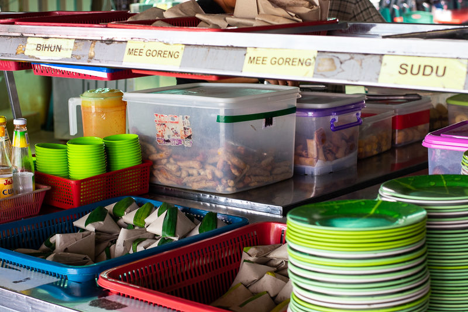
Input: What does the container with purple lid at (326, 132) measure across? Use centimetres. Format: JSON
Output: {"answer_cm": 18.1}
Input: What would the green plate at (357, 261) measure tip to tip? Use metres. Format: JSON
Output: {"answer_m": 0.230}
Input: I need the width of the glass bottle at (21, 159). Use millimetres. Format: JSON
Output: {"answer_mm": 54}
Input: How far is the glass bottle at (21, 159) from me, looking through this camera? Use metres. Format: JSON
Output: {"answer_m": 2.349}
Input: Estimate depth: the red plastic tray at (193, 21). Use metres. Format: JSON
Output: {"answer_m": 2.160}
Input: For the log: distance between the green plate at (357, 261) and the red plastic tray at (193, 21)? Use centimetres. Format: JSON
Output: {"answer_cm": 82.3}
